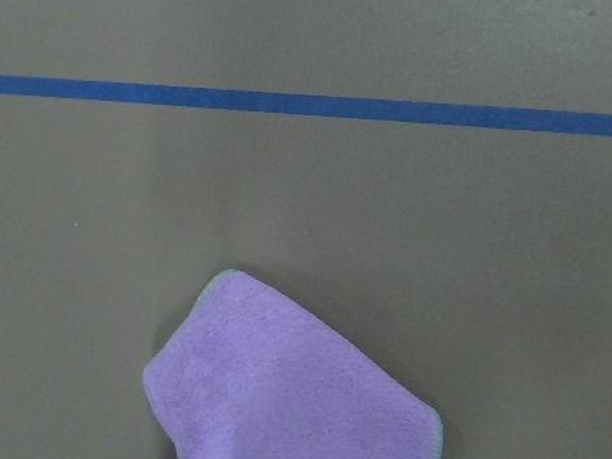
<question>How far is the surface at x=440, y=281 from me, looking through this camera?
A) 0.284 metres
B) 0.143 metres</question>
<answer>A) 0.284 metres</answer>
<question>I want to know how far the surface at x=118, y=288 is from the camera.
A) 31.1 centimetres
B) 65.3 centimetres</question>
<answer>A) 31.1 centimetres</answer>
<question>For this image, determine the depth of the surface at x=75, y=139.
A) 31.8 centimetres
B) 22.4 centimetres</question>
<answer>A) 31.8 centimetres</answer>
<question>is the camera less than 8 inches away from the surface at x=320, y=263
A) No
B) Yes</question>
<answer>A) No</answer>
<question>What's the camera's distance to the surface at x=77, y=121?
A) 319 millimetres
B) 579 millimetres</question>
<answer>A) 319 millimetres</answer>
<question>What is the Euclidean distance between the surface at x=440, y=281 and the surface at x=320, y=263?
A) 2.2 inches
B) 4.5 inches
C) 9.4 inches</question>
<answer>A) 2.2 inches</answer>
